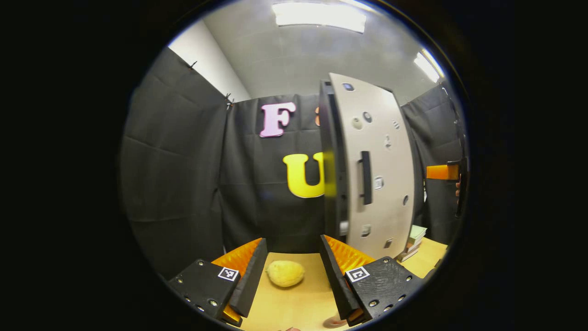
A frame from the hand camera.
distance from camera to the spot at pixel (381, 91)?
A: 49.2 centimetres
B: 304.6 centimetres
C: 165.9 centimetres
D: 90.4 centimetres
A: 49.2 centimetres
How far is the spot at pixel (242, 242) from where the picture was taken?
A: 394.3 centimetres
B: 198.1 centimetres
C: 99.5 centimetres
C: 99.5 centimetres
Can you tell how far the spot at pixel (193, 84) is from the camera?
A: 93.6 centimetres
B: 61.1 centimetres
A: 93.6 centimetres
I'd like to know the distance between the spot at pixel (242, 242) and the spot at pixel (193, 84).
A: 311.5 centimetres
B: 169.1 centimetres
B: 169.1 centimetres
